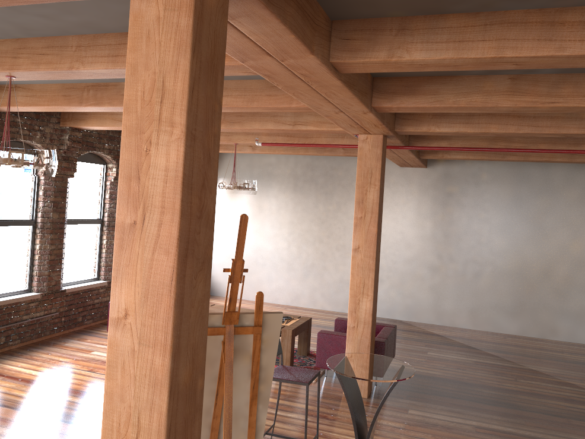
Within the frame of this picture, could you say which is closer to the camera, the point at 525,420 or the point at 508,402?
the point at 525,420

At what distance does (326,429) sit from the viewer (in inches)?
209

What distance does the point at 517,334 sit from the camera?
10.0 meters

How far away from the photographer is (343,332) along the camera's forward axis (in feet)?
22.4

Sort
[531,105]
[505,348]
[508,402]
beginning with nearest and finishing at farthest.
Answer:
1. [531,105]
2. [508,402]
3. [505,348]

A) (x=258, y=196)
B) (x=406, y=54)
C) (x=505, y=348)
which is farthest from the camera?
(x=258, y=196)

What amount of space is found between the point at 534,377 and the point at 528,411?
1.48 m

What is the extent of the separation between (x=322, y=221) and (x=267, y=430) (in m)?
6.70

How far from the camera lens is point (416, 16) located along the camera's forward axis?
3121 mm

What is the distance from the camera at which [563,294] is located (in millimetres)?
9744

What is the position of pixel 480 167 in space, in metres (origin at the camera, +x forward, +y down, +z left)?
(10.17, -1.02, -3.66)

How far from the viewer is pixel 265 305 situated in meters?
11.4

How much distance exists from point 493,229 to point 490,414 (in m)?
4.88

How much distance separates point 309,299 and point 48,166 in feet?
25.3

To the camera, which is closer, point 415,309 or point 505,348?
point 505,348

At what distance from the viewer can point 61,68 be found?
3.99 meters

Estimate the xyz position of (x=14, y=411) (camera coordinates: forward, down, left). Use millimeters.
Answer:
(5251, 1885, 2730)

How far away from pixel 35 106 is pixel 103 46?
2.57 meters

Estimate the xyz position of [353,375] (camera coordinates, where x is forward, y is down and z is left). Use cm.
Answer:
(413, 120, -47)

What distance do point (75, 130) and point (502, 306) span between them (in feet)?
26.7

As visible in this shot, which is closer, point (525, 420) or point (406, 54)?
point (406, 54)

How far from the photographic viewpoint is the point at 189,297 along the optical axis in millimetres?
2099

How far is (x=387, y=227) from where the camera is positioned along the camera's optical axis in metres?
10.8
